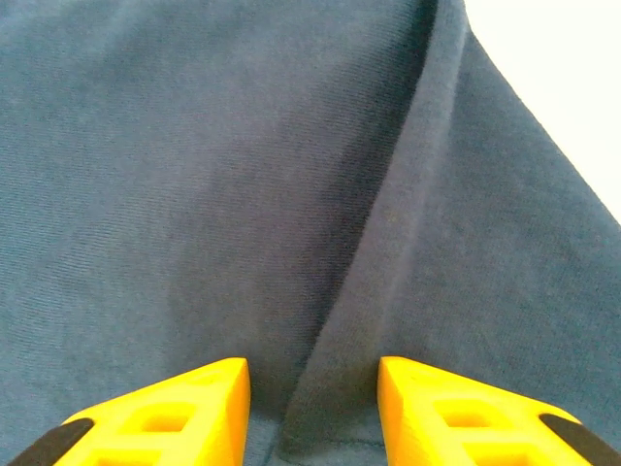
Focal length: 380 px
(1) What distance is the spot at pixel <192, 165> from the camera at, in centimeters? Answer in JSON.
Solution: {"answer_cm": 9.7}
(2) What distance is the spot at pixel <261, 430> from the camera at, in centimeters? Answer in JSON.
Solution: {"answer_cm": 9.7}
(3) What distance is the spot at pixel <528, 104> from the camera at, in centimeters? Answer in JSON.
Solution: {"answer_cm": 9.5}
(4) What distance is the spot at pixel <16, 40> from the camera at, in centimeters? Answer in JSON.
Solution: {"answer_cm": 10.1}
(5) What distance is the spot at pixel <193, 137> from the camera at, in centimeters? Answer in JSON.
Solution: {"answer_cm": 9.7}
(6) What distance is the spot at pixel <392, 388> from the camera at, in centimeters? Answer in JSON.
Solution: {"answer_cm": 7.8}
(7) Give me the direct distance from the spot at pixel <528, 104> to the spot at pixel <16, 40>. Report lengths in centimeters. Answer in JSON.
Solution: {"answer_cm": 13.5}
